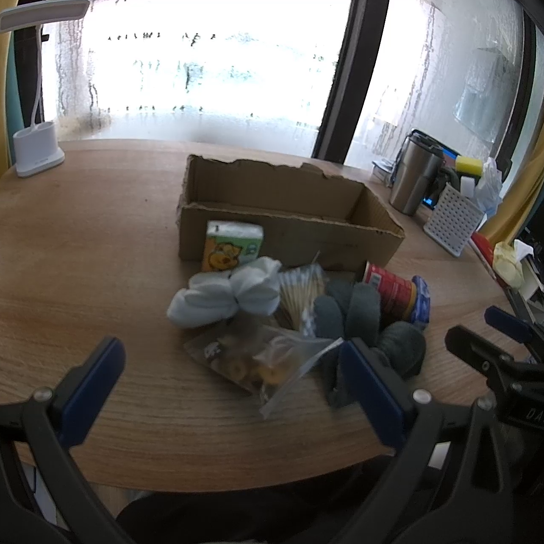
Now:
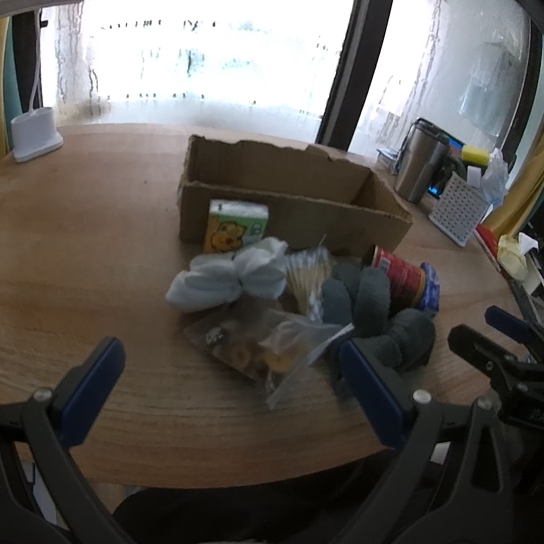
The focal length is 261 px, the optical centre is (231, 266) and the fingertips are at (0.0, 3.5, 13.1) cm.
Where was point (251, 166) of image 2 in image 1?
[248, 185]
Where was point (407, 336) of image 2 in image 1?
[397, 349]
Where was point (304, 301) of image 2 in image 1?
[298, 317]
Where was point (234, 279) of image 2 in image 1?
[230, 298]
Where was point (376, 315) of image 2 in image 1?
[366, 329]
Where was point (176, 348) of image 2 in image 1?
[177, 362]
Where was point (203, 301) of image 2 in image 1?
[201, 318]
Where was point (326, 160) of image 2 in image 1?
[320, 177]
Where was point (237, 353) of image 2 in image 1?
[234, 367]
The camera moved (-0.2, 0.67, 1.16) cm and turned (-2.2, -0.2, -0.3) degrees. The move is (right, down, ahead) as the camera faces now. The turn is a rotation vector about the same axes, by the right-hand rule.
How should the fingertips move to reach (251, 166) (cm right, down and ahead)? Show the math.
Match in image 1: (248, 185)
Lens distortion: small
With the camera's turn undone = (248, 185) rotated by (2.2, 0.2, 0.3) degrees = (250, 174)
Disparity in y = 174 - 166 = 8 px, too small to triangulate
Estimated depth ≈ 30.5 cm
Right of the camera ≈ 2.6 cm
Down from the camera ≈ -12.4 cm
From the fingertips = (right, down, depth) - fingertips = (2.6, -12.4, 30.5) - (0.0, 3.5, 13.1) = (2.6, -15.9, 17.4) cm
Would closing now pinch that exact spot? no
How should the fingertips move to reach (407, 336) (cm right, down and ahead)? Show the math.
Match in image 1: (397, 349)
Lens distortion: too large to triangulate
Estimated depth ≈ 16.8 cm
Right of the camera ≈ 14.1 cm
Down from the camera ≈ 5.6 cm
From the fingertips = (right, down, depth) - fingertips = (14.1, 5.6, 16.8) - (0.0, 3.5, 13.1) = (14.1, 2.1, 3.7) cm
Would closing now pinch that exact spot? no
